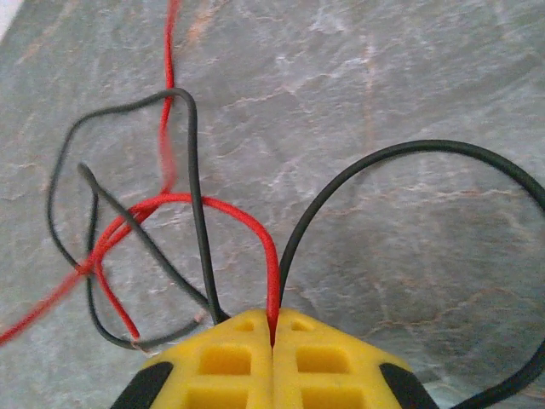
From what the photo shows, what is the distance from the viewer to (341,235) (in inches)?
4.57

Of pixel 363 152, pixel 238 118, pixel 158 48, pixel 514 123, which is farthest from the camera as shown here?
pixel 158 48

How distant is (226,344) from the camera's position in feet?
0.23

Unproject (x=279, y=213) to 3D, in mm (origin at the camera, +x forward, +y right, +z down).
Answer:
(129, 1, 5)

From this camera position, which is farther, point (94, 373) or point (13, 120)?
point (13, 120)

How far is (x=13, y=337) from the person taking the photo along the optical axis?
242mm

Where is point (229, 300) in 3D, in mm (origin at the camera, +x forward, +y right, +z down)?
(141, -20, 42)

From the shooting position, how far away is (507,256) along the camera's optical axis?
9.1cm

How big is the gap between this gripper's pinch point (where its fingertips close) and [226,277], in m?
0.05

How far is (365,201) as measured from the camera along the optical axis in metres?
0.11

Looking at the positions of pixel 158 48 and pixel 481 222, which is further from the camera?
pixel 158 48

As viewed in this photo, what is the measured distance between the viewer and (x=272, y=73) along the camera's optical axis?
0.13m

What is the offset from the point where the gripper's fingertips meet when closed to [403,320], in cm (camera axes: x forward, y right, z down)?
(1.2, 4.0, 0.3)

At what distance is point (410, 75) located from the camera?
0.346 ft

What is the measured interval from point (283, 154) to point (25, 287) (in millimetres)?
224

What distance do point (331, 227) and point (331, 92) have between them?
0.05 metres

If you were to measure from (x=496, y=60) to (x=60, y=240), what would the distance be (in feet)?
0.80

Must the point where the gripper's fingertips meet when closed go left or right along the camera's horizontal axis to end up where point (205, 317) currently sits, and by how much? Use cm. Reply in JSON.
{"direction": "left", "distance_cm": 3.2}

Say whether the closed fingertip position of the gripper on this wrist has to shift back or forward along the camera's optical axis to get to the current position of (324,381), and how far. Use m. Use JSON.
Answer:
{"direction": "back", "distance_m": 0.035}

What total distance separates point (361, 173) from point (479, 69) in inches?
1.77

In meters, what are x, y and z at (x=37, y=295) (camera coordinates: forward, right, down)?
(0.226, -0.164, 0.064)

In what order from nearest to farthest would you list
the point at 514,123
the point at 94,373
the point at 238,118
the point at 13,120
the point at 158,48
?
the point at 514,123, the point at 238,118, the point at 158,48, the point at 94,373, the point at 13,120

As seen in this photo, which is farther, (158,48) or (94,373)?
(94,373)

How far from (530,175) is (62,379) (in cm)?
26.2

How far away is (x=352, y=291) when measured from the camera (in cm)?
11.4

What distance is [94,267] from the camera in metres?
0.19

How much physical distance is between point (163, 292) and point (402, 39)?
0.15m
